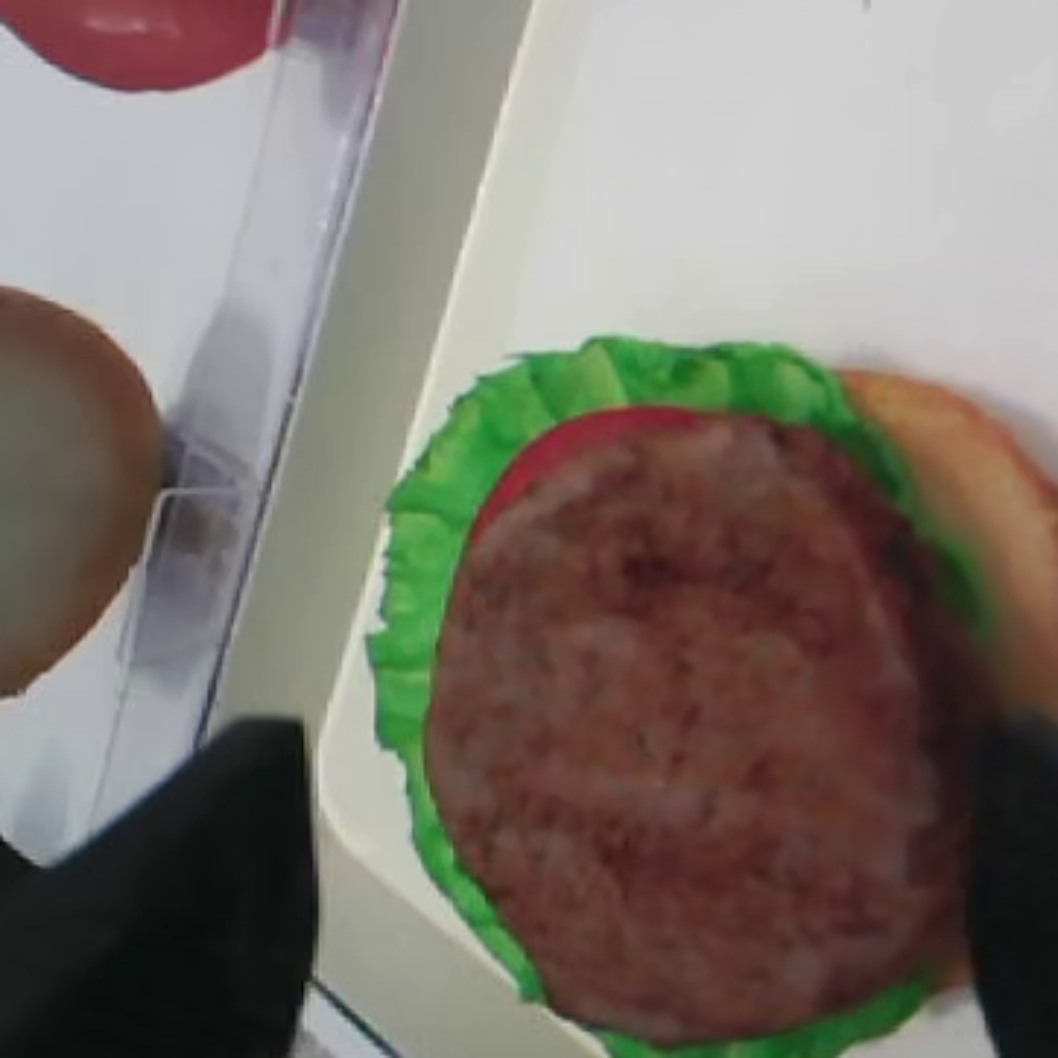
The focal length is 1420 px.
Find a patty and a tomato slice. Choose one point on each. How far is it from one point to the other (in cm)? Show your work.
Patty: at (711, 699), depth ≈ 20.6 cm
Tomato slice: at (574, 436), depth ≈ 22.2 cm
Difference across the image ≈ 4.4 cm
Depth difference = 22.2 - 20.6 = 1.6 cm
Total distance = √(difference across the image² + depth difference²) = √(4.4² + 1.6²) = 4.7 cm
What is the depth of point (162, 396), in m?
0.340
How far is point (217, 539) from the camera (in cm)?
31.9
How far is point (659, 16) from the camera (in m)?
0.252
